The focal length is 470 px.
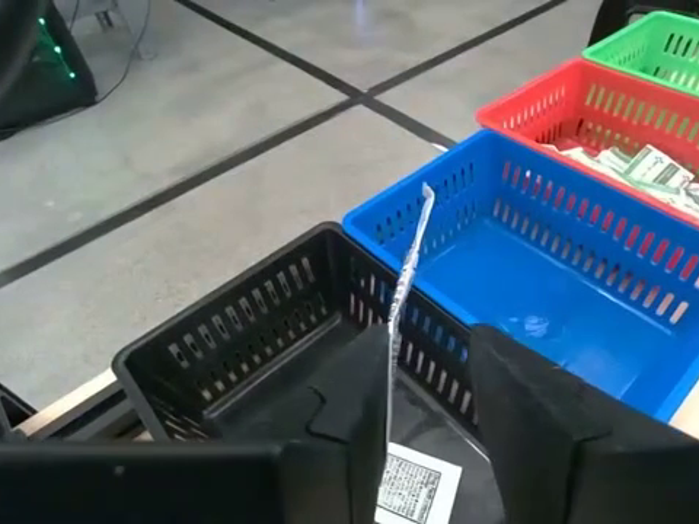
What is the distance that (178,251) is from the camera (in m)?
1.620

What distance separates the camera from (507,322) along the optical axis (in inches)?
9.34

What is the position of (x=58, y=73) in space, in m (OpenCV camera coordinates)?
(-1.327, -0.865, 2.270)

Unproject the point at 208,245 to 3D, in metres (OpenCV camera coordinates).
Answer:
(-0.465, -0.056, 1.618)

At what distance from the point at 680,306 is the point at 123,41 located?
334.2cm

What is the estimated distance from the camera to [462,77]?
2.204 meters

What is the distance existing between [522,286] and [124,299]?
147.9 cm

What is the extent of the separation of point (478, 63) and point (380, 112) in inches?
25.26

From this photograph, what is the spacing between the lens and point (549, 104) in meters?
0.309

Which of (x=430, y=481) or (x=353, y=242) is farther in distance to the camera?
(x=353, y=242)

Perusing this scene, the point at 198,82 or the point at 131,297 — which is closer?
the point at 131,297

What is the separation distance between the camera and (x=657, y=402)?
153 mm

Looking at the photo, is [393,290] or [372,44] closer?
[393,290]

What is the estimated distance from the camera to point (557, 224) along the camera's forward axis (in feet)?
0.825

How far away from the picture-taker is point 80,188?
6.329 ft

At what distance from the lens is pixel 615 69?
0.296m

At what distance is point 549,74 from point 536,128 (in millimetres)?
35
